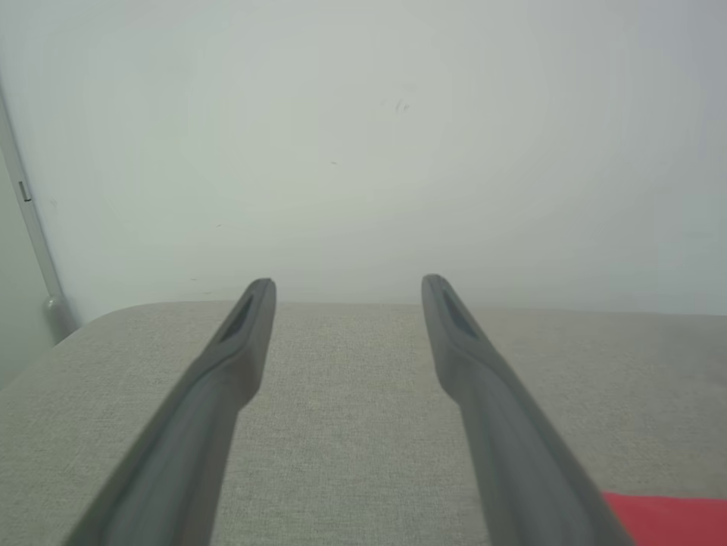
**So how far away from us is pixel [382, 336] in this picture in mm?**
431 mm

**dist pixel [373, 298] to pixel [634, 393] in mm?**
451 mm

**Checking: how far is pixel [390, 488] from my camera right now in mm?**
260 mm

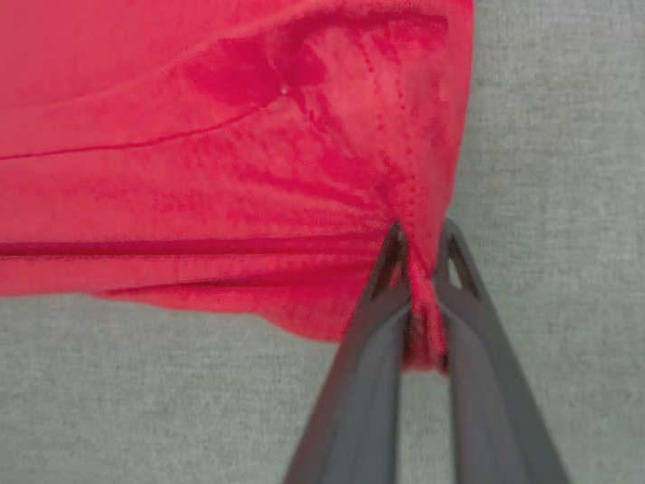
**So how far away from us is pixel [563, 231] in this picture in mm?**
129 mm

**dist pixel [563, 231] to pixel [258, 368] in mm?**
106 mm

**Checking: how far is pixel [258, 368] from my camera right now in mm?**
151 mm

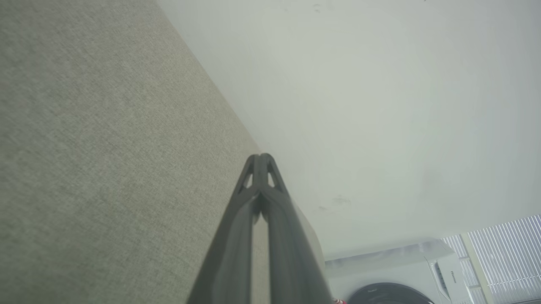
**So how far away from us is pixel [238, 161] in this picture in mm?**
336 mm

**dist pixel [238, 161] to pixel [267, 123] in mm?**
362 mm

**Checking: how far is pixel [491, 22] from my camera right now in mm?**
471 mm

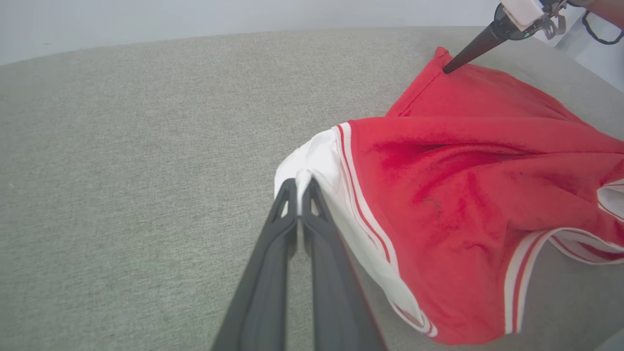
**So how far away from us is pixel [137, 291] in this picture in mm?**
152 mm

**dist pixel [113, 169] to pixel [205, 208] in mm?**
92 mm

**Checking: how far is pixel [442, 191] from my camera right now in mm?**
204 mm

